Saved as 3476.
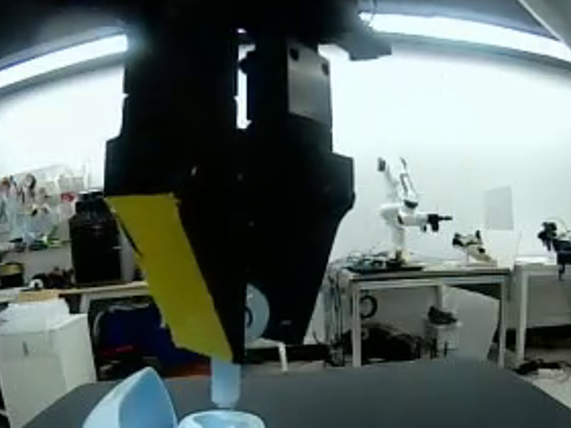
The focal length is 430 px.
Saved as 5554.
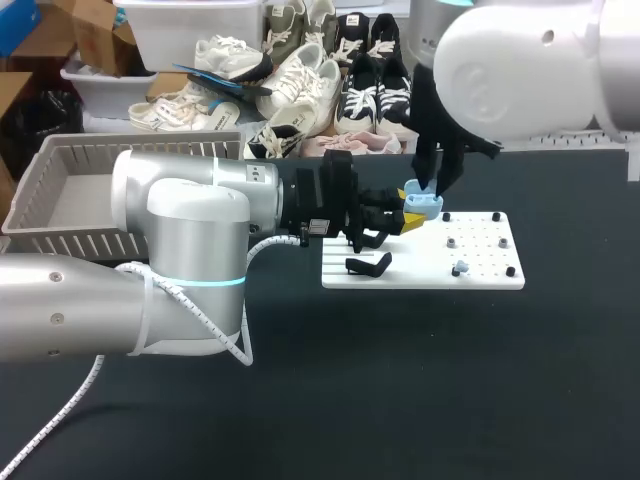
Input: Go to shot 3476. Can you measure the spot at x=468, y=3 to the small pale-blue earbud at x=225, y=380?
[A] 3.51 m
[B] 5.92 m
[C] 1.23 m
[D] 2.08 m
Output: [A] 3.51 m
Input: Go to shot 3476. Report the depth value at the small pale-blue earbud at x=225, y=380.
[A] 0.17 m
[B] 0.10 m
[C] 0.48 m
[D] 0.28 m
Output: [B] 0.10 m
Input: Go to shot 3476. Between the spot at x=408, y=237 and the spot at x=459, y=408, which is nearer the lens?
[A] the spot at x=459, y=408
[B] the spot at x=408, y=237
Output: [A] the spot at x=459, y=408
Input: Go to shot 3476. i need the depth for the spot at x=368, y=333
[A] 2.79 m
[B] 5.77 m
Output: [A] 2.79 m
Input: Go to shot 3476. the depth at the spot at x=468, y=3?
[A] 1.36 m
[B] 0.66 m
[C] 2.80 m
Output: [C] 2.80 m
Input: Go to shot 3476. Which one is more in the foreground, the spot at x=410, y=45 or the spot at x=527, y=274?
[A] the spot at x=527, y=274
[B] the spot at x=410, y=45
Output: [A] the spot at x=527, y=274
